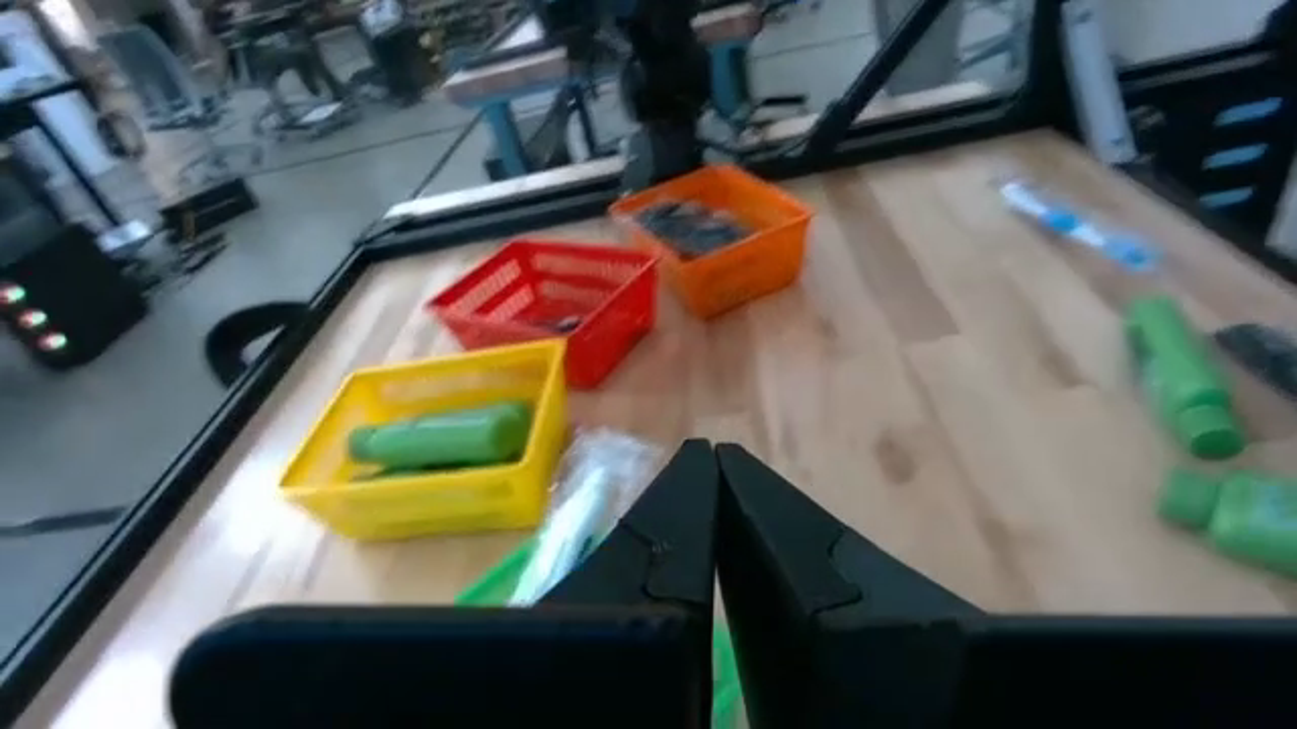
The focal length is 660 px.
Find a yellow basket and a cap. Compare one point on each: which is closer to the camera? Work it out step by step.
Yellow basket: at (471, 499), depth ≈ 34.9 cm
Cap: at (1190, 489), depth ≈ 27.4 cm
Depths: 27.4 < 34.9
Answer: cap
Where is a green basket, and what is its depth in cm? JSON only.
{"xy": [489, 590], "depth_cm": 27.6}
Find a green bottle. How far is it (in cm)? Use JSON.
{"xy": [1186, 391], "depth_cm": 30.1}
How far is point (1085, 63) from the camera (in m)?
0.566
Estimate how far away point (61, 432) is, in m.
2.349
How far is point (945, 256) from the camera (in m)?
0.496
